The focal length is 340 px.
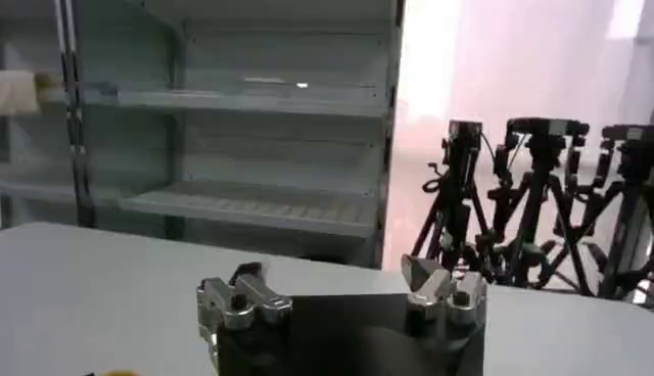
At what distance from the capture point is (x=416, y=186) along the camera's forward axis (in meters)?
1.42

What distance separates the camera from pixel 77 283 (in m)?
0.50

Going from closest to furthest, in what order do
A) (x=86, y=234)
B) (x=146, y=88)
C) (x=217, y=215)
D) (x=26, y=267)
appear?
1. (x=26, y=267)
2. (x=86, y=234)
3. (x=217, y=215)
4. (x=146, y=88)

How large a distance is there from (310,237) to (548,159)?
903 millimetres

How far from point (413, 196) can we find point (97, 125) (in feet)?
3.86

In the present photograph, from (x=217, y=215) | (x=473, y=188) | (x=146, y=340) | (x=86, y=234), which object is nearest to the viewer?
(x=146, y=340)

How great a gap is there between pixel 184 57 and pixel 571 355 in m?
1.59

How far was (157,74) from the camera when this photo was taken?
4.397ft

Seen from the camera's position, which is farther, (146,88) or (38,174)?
(38,174)

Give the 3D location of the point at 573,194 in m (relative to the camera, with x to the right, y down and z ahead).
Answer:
(0.829, 0.000, 1.144)

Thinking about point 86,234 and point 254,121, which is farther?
point 254,121

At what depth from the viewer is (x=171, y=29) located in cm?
137.4

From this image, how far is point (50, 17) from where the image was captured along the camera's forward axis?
54.75 inches

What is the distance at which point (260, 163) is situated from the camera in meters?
1.45

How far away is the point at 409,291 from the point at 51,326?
478mm

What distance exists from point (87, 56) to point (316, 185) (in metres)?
0.88

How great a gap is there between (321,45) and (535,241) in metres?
1.09

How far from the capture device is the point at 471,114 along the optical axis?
4.641 ft

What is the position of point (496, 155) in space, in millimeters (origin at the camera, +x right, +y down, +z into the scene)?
(518, -121, 1057)

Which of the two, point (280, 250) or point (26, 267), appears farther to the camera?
point (280, 250)

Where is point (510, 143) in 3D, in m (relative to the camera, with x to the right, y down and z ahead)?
(0.556, -0.158, 1.043)

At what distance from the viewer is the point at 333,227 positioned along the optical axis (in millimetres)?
1054

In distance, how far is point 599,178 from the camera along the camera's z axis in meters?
1.18
